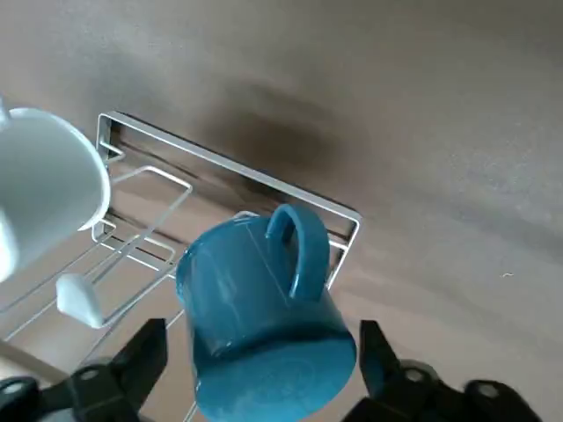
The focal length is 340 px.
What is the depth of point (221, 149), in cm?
27.1
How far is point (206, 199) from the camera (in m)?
0.29
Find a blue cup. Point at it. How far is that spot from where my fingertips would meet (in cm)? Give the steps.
Where the fingertips would meet: pixel (264, 326), depth ≈ 15.6 cm
Blue cup: pixel (264, 321), depth ≈ 12.1 cm
Forward = object depth − fingertip depth = 12.1 − 15.6 = -3.5 cm
Right of the fingertips ≈ 0.2 cm
Down from the fingertips ≈ -1.3 cm
Straight-line distance = √(forward² + right² + down²) = √((-3.5)² + 0.2² + (-1.3)²) = 3.7 cm
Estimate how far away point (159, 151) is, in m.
0.29
